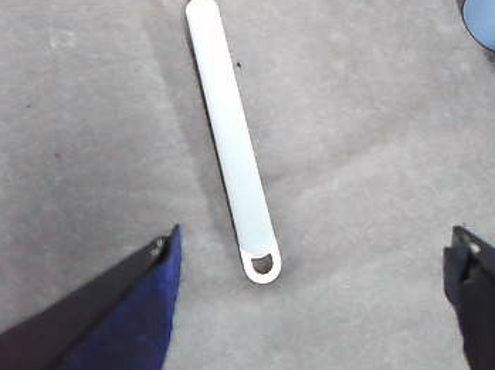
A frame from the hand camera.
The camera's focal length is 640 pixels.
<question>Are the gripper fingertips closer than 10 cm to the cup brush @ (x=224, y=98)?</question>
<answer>no</answer>
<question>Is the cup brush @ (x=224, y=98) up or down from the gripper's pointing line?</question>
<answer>down</answer>
